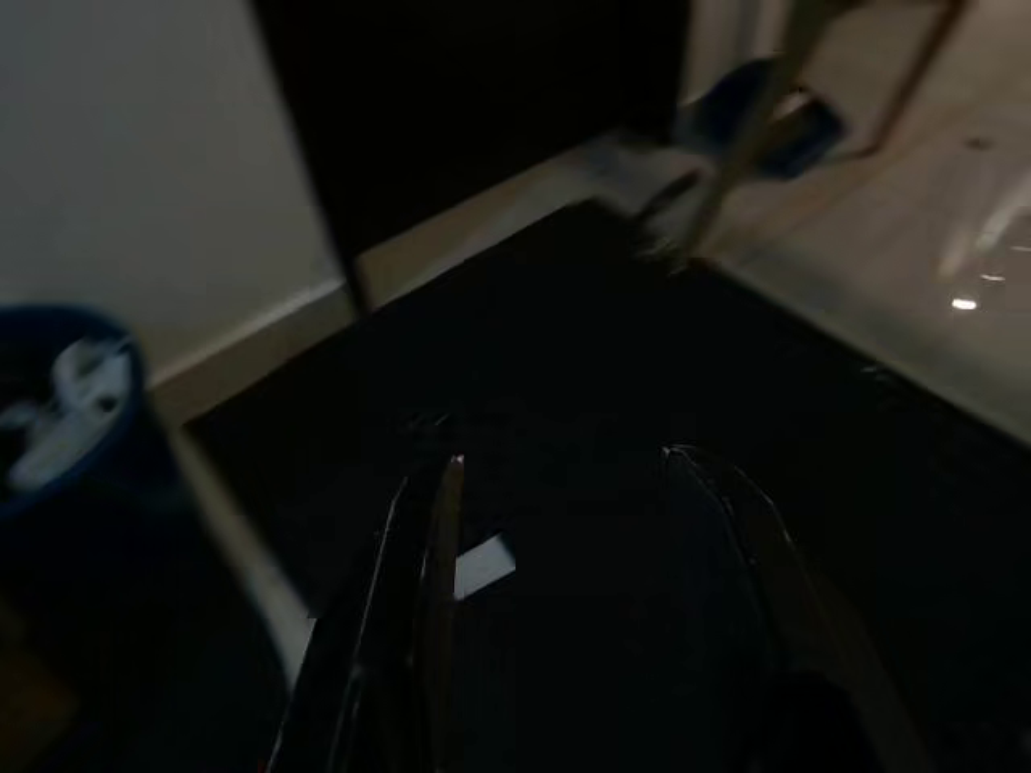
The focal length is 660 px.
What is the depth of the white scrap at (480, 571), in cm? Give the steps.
Actual size ≈ 4.9 cm
Edge pixels: (469, 551), (488, 585)
Size in pixels = √((488 − 469)² + (585 − 551)²) = 39 px
Distance from the camera = focal length × actual size ÷ size in pixels = 660 × 4.9 ÷ 39 = 82.9 cm
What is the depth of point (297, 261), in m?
1.018
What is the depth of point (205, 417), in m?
1.025
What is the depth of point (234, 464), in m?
0.968
